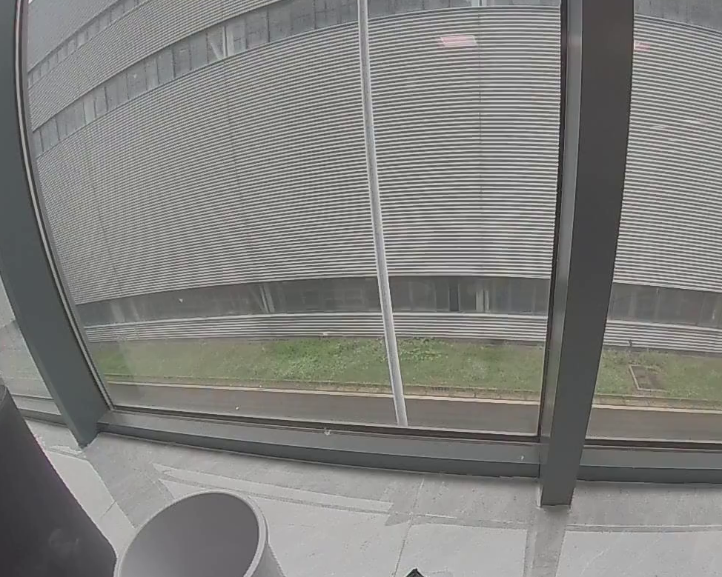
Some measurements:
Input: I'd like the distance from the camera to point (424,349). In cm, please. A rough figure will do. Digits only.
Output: 78
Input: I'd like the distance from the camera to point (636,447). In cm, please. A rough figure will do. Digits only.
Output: 63
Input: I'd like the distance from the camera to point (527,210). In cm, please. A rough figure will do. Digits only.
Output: 63
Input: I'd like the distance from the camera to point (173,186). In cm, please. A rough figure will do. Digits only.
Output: 87
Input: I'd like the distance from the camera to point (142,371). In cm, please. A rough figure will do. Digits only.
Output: 113
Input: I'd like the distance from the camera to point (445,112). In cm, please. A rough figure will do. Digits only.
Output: 63
